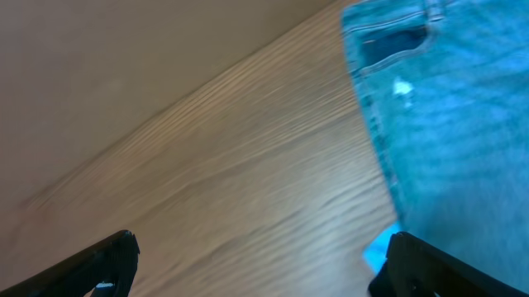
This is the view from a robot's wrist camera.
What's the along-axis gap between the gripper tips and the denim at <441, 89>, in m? 0.218 m.
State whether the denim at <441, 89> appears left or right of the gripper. Right.
